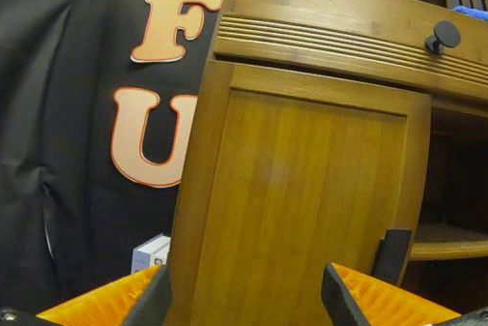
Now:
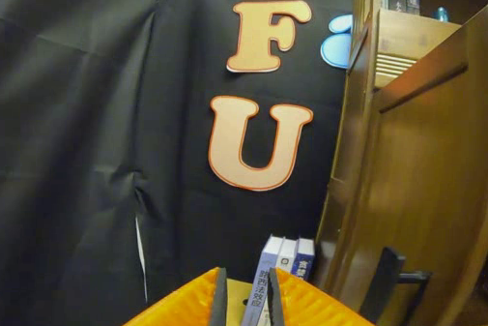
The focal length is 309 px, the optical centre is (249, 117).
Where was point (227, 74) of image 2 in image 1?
[132, 64]
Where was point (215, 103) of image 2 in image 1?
[118, 94]
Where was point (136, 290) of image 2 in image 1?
[49, 286]
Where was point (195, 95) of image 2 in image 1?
[102, 88]
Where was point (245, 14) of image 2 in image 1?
[156, 3]
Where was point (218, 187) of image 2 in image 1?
[120, 183]
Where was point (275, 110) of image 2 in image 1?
[176, 101]
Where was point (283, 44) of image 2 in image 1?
[190, 33]
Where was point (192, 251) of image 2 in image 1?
[101, 250]
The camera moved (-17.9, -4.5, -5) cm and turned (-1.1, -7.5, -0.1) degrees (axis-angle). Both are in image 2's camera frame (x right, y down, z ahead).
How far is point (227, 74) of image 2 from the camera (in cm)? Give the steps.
In image 1: (132, 64)
Lens distortion: too large to triangulate
Depth by eye: about 103.5 cm
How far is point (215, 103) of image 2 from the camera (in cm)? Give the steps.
In image 1: (118, 94)
Lens distortion: too large to triangulate
Depth by eye: about 102.4 cm
